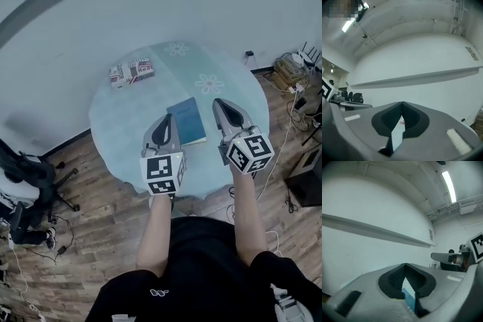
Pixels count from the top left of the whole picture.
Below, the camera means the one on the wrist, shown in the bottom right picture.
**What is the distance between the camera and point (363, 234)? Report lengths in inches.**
26.9in

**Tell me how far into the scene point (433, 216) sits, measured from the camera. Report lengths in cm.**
219.2cm

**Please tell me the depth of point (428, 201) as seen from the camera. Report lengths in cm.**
133.6cm

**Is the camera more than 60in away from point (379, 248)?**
nope

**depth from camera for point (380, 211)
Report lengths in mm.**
765mm

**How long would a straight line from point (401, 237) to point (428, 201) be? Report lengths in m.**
1.749m

